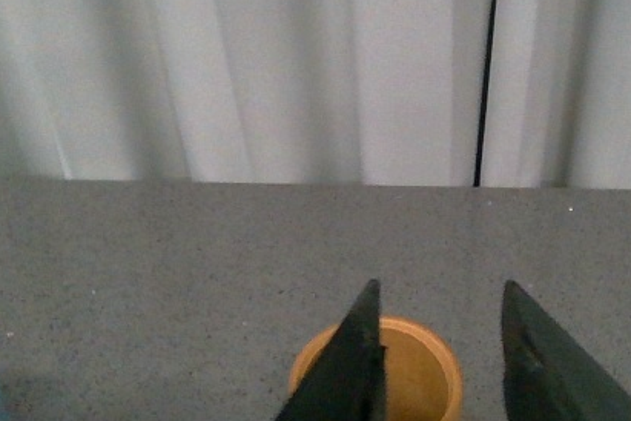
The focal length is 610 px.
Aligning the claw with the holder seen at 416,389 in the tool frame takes 1.2 cm to the right and 19.6 cm down.
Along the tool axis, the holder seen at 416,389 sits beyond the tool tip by 14.2 cm.
